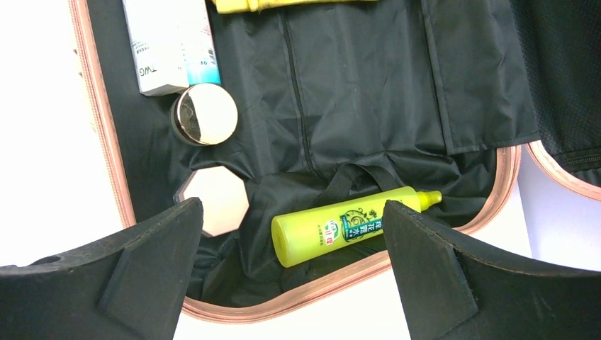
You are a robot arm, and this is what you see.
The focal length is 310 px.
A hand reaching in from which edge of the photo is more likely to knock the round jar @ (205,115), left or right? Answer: left
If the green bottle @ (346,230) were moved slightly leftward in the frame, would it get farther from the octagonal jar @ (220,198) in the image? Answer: no
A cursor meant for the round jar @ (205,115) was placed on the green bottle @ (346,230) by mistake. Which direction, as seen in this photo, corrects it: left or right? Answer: left
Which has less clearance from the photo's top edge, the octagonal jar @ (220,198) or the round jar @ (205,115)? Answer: the round jar
